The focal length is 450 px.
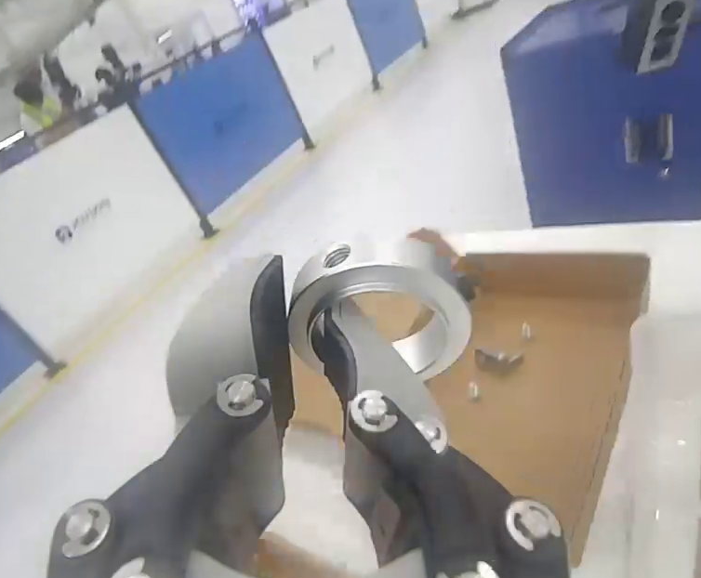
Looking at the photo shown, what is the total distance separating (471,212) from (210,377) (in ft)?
7.072

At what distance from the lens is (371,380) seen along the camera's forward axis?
102mm

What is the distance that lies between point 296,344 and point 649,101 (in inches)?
49.36

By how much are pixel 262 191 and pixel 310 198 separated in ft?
2.547

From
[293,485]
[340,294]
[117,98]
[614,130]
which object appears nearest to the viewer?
[340,294]

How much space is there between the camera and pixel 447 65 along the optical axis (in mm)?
4488

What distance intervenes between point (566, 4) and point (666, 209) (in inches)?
26.19

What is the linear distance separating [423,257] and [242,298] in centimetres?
4.9

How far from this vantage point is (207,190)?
3403mm

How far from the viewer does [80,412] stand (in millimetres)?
2104

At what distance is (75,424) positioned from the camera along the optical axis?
6.697ft

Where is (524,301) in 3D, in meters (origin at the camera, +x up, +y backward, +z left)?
(-0.017, -0.595, -0.226)

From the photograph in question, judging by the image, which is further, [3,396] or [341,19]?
[341,19]

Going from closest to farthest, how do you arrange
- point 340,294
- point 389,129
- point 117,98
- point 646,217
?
1. point 340,294
2. point 646,217
3. point 117,98
4. point 389,129

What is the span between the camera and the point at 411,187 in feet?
8.694

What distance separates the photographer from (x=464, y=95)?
12.132 ft

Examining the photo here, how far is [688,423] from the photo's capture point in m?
0.398

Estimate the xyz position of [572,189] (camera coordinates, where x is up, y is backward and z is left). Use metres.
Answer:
(0.280, -1.298, -0.622)

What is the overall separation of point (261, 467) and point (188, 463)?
0.054ft

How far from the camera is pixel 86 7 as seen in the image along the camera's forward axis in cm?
421.0

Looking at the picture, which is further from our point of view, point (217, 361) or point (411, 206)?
point (411, 206)

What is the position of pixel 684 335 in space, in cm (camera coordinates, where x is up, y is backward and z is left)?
(-4.8, -46.9, -34.2)

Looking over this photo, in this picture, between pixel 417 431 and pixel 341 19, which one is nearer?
pixel 417 431
